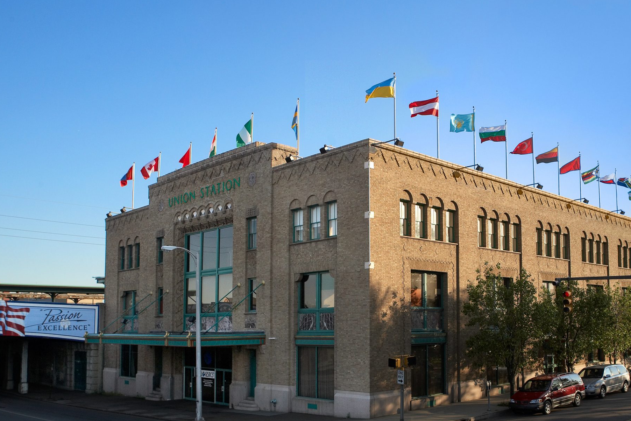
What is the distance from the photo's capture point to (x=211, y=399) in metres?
38.4

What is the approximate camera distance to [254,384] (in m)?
35.3

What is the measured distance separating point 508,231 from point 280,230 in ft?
50.3

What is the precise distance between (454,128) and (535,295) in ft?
42.9

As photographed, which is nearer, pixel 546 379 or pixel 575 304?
pixel 546 379

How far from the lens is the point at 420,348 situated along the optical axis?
1283 inches

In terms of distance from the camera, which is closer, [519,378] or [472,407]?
[472,407]

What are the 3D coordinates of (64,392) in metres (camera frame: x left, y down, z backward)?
(19.42, 14.09, -49.43)

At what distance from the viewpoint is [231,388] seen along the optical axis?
35.8 m

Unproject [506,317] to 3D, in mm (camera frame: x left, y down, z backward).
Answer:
(-10019, 5621, -32185)

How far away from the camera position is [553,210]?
145ft

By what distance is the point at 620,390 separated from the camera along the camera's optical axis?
3708 cm

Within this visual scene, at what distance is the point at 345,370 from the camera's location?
30.1 meters

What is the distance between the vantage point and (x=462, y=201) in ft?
118

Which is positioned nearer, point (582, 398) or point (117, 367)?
point (582, 398)

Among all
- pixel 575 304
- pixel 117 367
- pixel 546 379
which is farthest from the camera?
pixel 117 367

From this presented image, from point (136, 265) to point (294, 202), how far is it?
19107mm

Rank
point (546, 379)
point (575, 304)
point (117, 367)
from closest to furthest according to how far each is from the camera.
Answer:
1. point (546, 379)
2. point (575, 304)
3. point (117, 367)

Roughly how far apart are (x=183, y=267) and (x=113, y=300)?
35.4 ft

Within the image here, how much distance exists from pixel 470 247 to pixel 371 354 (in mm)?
10672

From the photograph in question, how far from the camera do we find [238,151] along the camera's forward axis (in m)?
38.3

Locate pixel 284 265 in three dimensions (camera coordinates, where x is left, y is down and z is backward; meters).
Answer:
(1.68, 2.97, -34.06)

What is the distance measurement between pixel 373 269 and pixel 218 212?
42.9 ft
